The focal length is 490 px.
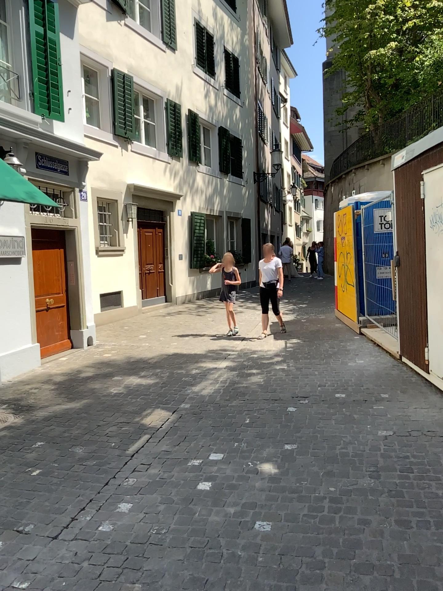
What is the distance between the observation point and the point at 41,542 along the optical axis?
107 inches

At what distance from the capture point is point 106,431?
4273 mm

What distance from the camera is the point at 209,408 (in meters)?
4.77

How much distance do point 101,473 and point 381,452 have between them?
201cm

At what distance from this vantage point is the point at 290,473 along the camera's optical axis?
3.33m

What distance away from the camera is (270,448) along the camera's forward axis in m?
3.77

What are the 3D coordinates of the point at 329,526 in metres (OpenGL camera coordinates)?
(0.59, -1.27, -2.69)

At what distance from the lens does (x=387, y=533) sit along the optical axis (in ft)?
8.50

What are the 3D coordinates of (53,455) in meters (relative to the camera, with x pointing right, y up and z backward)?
(-1.32, -1.25, -3.83)

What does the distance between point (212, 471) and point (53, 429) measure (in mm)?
1680

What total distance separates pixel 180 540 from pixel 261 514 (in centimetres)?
49

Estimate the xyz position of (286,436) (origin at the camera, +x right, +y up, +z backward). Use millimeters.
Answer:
(513, -1148, -3969)

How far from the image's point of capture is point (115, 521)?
2.87m

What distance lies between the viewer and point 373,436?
3.87m

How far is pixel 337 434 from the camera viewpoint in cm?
394
